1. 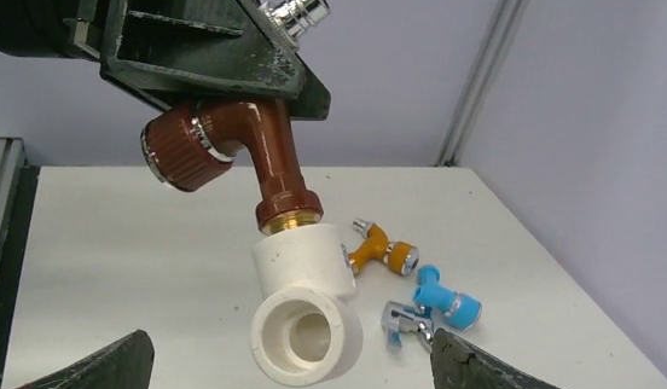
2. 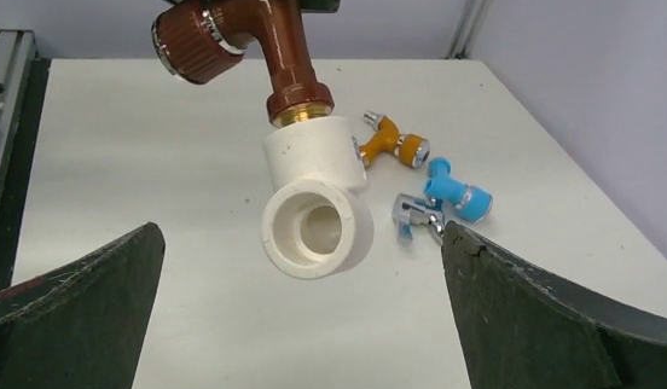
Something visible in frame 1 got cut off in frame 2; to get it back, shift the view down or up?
Up.

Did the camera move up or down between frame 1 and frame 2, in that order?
Down.

